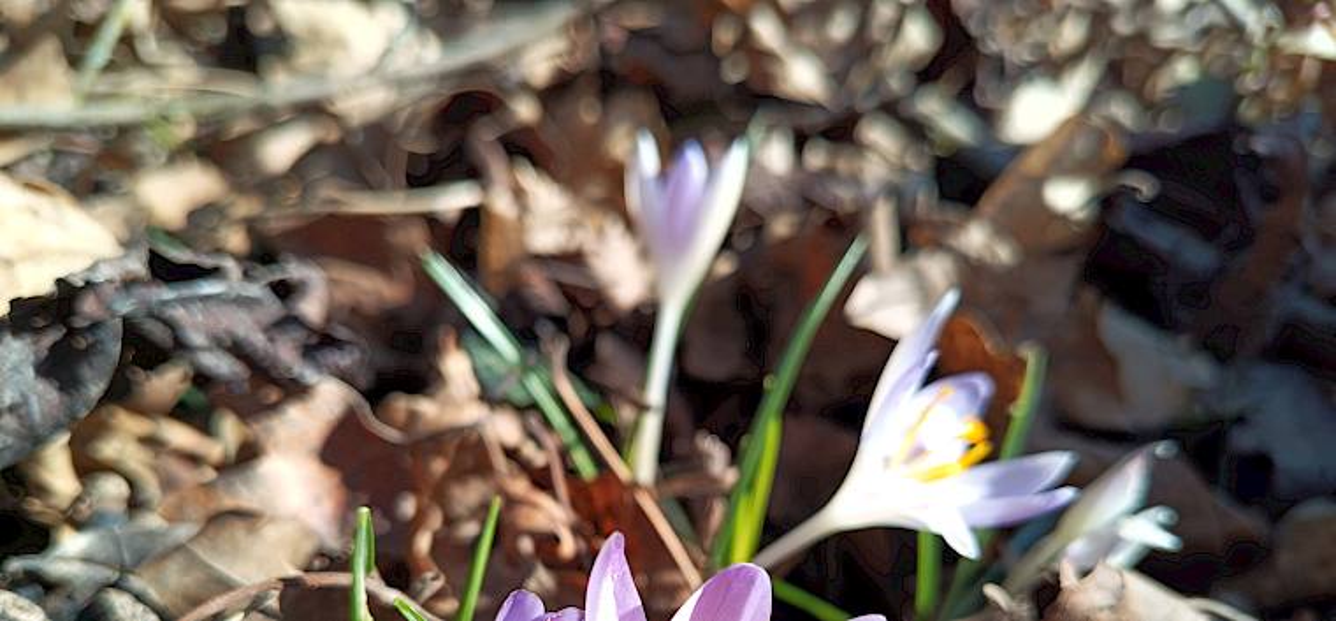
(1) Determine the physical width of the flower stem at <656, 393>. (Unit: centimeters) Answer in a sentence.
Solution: The flower stem at <656, 393> has a width of 0.5 cm.
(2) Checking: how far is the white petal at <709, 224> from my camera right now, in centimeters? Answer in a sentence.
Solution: The distance between the lens and the white petal at <709, 224> is 43.6 cm.
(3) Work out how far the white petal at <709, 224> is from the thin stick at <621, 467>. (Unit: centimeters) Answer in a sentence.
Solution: The white petal at <709, 224> and the thin stick at <621, 467> sit about 5.3 cm from each other.
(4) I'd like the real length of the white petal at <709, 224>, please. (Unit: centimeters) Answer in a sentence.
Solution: The overall length of the white petal at <709, 224> works out to 3.6 cm.
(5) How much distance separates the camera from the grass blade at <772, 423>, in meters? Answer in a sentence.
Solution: Seen from the camera, the grass blade at <772, 423> lies at a depth of 0.413 m.
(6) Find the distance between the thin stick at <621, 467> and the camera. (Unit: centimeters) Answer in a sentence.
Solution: In this image, the depth of the thin stick at <621, 467> is roughly 42.6 cm.
